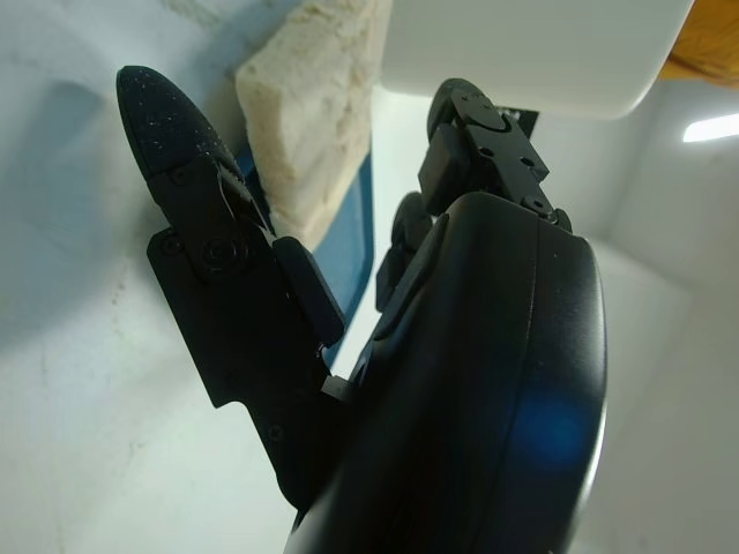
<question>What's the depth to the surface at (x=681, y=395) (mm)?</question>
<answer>3585</answer>
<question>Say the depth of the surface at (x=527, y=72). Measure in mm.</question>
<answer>191</answer>
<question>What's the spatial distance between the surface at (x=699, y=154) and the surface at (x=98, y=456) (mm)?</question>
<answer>5015</answer>
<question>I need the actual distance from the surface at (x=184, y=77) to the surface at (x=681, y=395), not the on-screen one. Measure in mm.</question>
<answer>5115</answer>
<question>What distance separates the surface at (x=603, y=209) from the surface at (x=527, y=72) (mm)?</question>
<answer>4700</answer>
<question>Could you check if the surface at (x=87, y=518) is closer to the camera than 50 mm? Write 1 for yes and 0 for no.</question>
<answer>0</answer>
